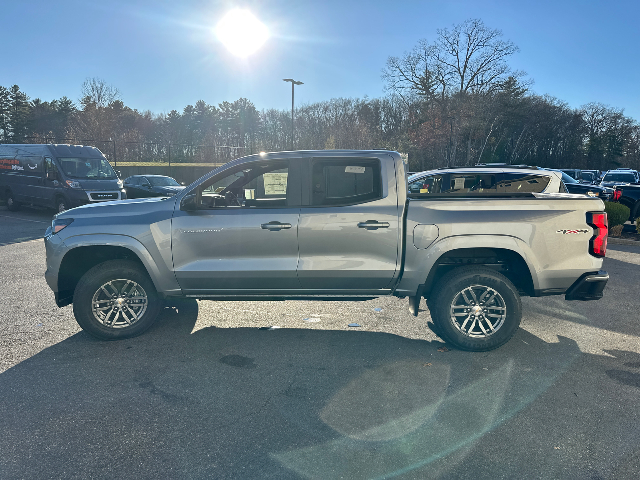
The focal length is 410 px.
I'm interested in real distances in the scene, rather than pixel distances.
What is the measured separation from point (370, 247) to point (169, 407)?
2.25 m

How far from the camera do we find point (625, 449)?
2674 millimetres

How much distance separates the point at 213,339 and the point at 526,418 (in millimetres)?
3082

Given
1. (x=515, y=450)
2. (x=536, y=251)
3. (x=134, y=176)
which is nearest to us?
(x=515, y=450)

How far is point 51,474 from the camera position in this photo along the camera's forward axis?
2432mm

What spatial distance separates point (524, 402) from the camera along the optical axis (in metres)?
3.24

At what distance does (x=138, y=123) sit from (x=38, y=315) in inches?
2873

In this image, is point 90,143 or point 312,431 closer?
point 312,431

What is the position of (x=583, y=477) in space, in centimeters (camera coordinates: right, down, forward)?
(156, 140, 243)

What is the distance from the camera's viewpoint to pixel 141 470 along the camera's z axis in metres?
2.48

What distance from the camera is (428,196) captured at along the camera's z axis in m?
4.43

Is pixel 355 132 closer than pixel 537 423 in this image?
No

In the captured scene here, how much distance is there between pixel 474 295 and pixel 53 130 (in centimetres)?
6882

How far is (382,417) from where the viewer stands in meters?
3.03

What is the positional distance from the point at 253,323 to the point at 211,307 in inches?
34.8

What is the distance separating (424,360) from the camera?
3.99m

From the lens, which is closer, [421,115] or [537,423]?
[537,423]

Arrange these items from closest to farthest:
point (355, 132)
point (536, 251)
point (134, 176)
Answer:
point (536, 251)
point (134, 176)
point (355, 132)

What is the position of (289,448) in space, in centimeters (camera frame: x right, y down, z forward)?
(-20, 136, 268)

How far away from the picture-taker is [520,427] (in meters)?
2.91

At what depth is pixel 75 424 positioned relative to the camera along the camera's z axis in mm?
2926

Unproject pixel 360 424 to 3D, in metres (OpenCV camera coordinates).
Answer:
(0.29, 1.32, 2.94)

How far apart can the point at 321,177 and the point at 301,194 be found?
0.27m
